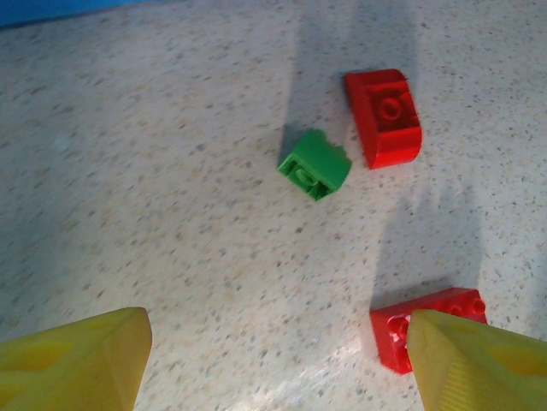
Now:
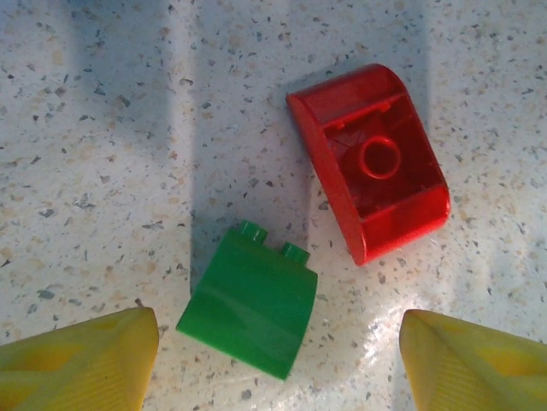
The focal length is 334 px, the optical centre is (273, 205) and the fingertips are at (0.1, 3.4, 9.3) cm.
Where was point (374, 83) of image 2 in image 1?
[390, 75]
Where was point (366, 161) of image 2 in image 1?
[383, 109]
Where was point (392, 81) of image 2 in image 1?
[399, 76]
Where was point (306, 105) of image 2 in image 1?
[354, 79]
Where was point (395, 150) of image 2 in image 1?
[398, 107]
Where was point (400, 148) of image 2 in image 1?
[401, 106]
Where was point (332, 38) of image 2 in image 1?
[368, 56]
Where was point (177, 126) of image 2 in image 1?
[283, 79]
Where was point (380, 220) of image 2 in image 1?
[388, 138]
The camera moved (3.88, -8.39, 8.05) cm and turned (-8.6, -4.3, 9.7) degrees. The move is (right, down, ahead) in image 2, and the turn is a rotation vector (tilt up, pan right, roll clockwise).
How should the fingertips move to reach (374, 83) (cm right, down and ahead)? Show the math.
Match in image 1: (390, 75)
Lens distortion: small
Without the rotation = (390, 75) rotated by (8.6, 4.3, -9.7) degrees = (399, -14)
Shift in y = -14 − 83 = -97 px
Pixels from centre = -14 − 205 = -219 px
Depth = (focal length × move down − pixels from centre × move ahead) / shift = (334 × (-8.39) − (-219) × 8.05) / (-97) = (-2802.26 − (-1762.95)) / (-97) = -1039.31 / (-97) = 10.7 cm
Right of the camera = (x − centre x) × depth / focal length = (374 − 273) × 10.7 / 334 = 3.2 cm
Down from the camera = (y − centre y) × depth / focal length = (83 − 205) × 10.7 / 334 = -3.9 cm
Offset = (right, down, depth) − fingertips = (3.2, -3.9, 10.7) − (0.1, 3.4, 9.3) = (3.1, -7.3, 1.4) cm
Between the fingers? no
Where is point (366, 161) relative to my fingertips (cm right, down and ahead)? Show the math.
Match in image 1: (383, 109)
Lens distortion: small
Without the rotation = (383, 109) rotated by (8.6, 4.3, -9.7) degrees = (395, 27)
Shift in y = 27 − 161 = -134 px
Pixels from centre = 27 − 205 = -178 px
Depth = (focal length × move down − pixels from centre × move ahead) / shift = (334 × (-8.39) − (-178) × 8.05) / (-134) = (-2802.26 − (-1432.9)) / (-134) = -1369.36 / (-134) = 10.2 cm
Right of the camera = (x − centre x) × depth / focal length = (366 − 273) × 10.2 / 334 = 2.8 cm
Down from the camera = (y − centre y) × depth / focal length = (161 − 205) × 10.2 / 334 = -1.3 cm
Offset = (right, down, depth) − fingertips = (2.8, -1.3, 10.2) − (0.1, 3.4, 9.3) = (2.7, -4.7, 0.9) cm
Between the fingers? no
